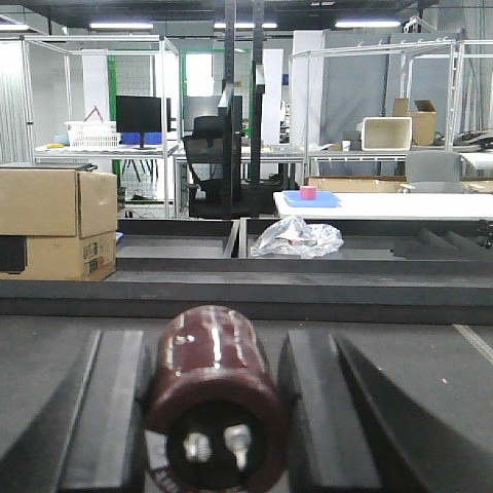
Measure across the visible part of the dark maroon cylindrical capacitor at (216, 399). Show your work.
Real size: about 2.3 cm
Edge pixels: (152, 399), (278, 399)
Size in the image = 278 - 152 = 126 px
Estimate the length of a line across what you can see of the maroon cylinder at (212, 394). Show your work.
Real size: about 2.4 cm
Edge pixels: (154, 384), (283, 408)
Size in the image = sqrt((283 - 154)^2 + (408 - 384)^2) = 131 px
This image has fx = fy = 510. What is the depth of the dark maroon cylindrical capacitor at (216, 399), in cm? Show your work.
Depth = focal length * real size / size in the image = 510 * 2.3 / 126 = 9.3 cm
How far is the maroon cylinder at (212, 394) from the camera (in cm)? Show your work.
Depth = focal length * real size / size in the image = 510 * 2.4 / 131 = 9.3 cm
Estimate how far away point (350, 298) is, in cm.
95.4
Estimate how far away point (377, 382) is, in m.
0.09
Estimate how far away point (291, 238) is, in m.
1.62
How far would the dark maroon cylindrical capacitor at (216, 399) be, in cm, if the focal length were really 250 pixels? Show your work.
Depth = focal length * real size / size in the image = 250 * 2.3 / 126 = 4.6 cm
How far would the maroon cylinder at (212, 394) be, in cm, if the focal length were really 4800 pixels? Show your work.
Depth = focal length * real size / size in the image = 4800 * 2.4 / 131 = 87.9 cm
